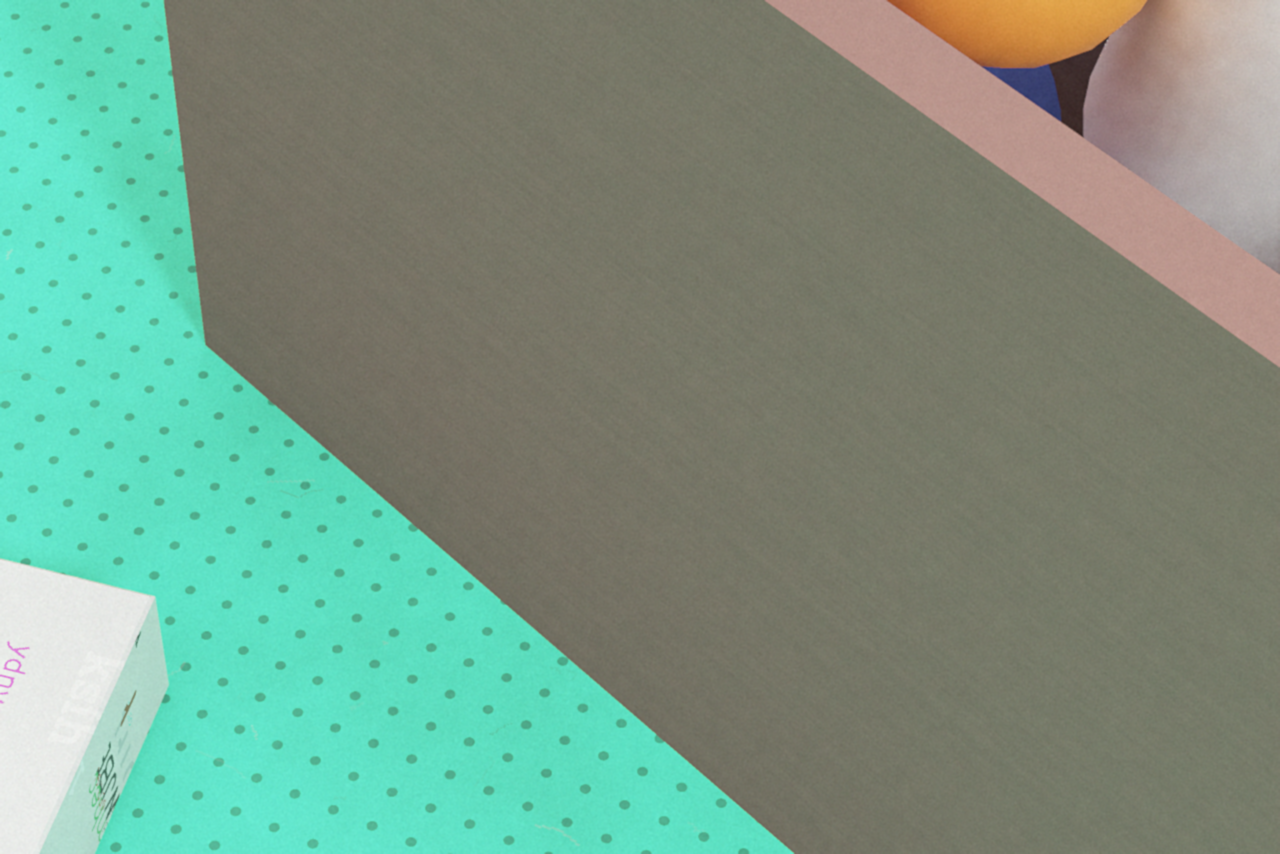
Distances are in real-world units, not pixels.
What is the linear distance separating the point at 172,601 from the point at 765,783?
13.6cm

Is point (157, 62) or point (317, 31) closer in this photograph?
point (317, 31)

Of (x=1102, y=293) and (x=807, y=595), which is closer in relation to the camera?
(x=1102, y=293)

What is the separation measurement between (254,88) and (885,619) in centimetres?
17.0

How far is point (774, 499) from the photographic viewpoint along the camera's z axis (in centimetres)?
57.7

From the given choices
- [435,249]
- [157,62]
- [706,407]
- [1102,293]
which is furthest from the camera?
[157,62]

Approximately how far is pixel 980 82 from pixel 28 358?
0.312m

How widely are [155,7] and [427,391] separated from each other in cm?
18.6

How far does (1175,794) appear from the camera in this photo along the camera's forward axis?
0.533 meters

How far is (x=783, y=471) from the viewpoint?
22.38 inches

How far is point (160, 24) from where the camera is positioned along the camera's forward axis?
79.4cm

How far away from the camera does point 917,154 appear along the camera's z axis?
0.485 m

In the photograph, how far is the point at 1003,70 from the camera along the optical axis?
26.13 inches

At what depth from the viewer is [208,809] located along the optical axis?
0.655m

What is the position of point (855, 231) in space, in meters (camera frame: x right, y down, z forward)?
(0.034, -0.031, 0.509)

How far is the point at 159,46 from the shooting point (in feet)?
2.590

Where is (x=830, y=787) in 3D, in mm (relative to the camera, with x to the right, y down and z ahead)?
(37, 70, 624)

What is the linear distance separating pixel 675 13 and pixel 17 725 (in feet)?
0.693

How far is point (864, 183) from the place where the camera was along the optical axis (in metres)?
0.499

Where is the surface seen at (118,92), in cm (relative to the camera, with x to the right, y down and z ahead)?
(-12.6, -8.1, 77.9)

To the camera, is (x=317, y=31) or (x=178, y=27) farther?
(x=178, y=27)

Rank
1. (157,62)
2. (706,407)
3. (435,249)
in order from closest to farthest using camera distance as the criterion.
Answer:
(706,407)
(435,249)
(157,62)

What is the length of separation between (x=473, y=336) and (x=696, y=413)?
6.6 centimetres
